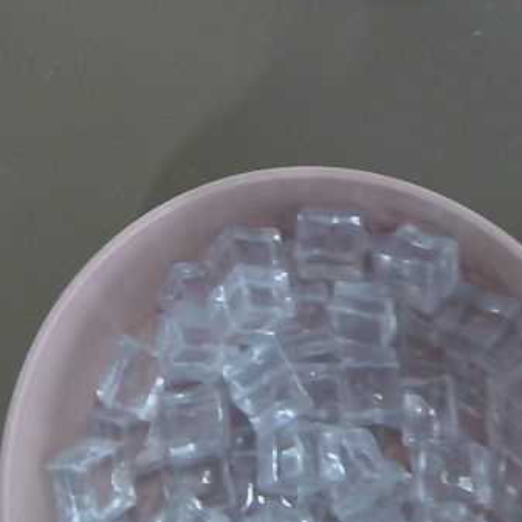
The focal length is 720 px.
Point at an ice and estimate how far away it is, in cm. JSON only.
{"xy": [92, 474], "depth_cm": 24.9}
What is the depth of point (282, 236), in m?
0.264
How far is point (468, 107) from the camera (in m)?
0.322
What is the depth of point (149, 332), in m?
0.268
